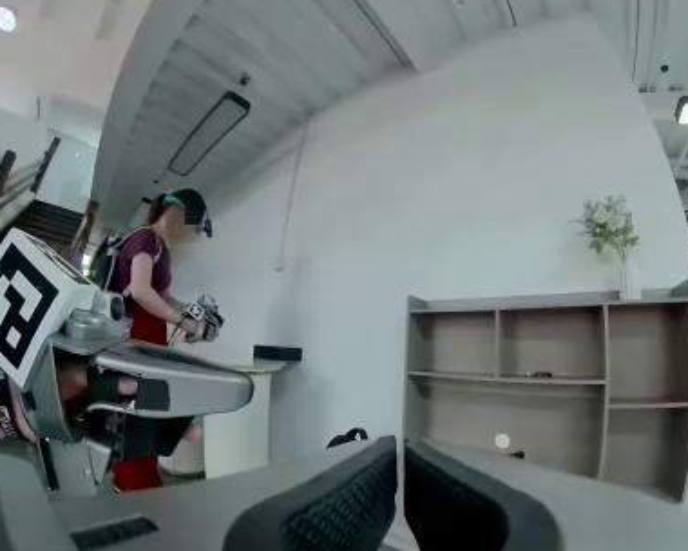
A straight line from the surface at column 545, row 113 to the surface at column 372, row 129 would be 41.4 inches long.
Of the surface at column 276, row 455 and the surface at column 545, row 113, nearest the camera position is the surface at column 545, row 113.
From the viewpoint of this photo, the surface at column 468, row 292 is 39.1 inches away.
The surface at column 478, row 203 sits 41.7 inches from the camera.
